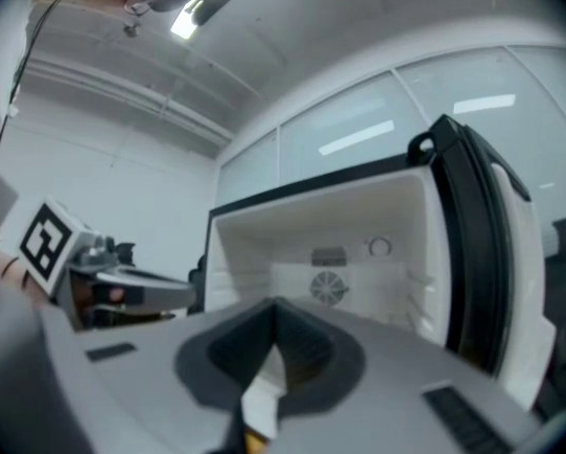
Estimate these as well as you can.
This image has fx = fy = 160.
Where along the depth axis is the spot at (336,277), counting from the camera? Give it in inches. 13.3 inches.
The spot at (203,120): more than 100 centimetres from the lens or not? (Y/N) Y
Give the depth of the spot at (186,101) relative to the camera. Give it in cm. Depth: 161.6 centimetres.
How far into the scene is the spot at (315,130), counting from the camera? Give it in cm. Around 106.6 centimetres.
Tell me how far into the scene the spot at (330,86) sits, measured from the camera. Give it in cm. About 103.6 centimetres from the camera.
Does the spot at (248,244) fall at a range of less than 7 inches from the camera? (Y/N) N
